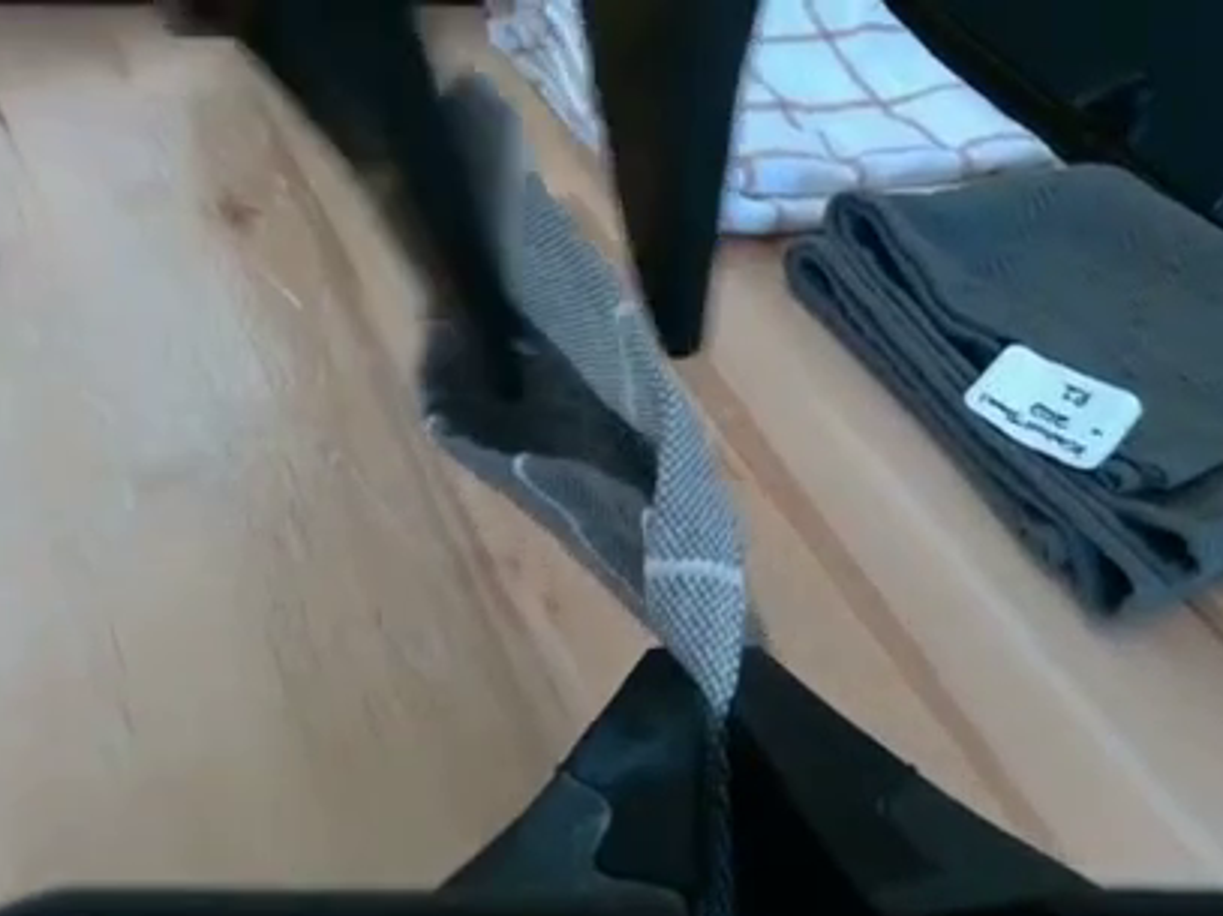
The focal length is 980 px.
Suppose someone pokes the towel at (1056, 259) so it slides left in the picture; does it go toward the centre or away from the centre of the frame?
Toward the centre.
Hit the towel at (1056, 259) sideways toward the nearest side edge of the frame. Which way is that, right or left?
Right.
